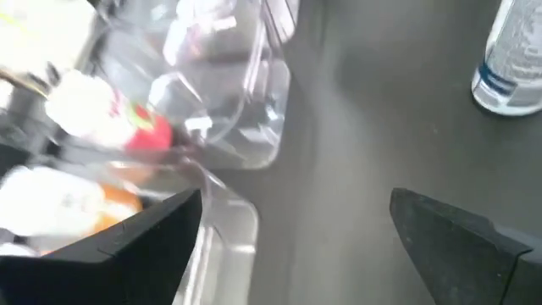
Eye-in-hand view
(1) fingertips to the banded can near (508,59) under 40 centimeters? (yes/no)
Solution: Yes
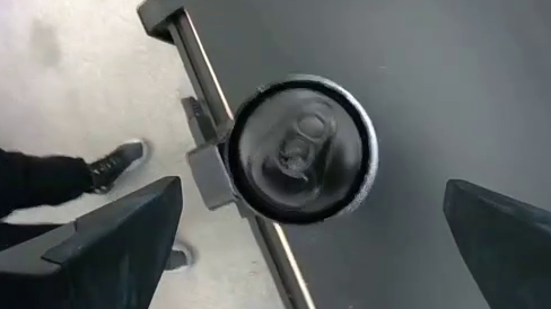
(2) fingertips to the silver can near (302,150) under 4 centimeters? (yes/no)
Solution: Yes
